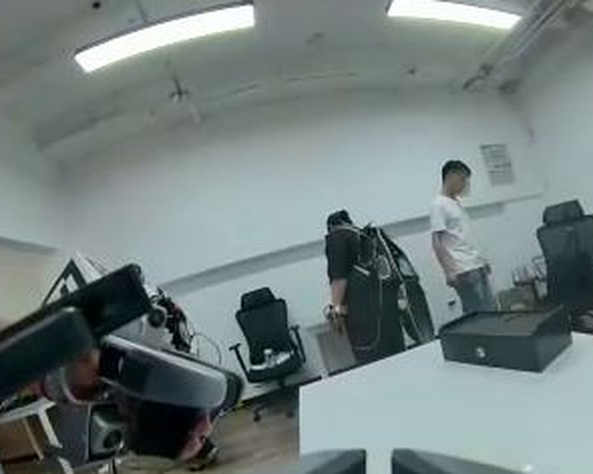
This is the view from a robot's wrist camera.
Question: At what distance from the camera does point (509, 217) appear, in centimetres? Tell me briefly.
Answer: Along the camera's viewing axis, point (509, 217) is 306.4 cm out.

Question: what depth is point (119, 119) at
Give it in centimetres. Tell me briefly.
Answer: From the viewpoint of this photo, point (119, 119) is 325.4 cm away.

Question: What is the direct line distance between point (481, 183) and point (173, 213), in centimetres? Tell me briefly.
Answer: Taking depth into account, point (481, 183) and point (173, 213) are 340.1 cm apart.

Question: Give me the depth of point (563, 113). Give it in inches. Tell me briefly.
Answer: The distance from the camera to point (563, 113) is 104.9 in.

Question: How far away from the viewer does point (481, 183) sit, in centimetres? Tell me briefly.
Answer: The depth of point (481, 183) is 314.6 cm.

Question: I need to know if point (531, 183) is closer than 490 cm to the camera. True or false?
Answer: True

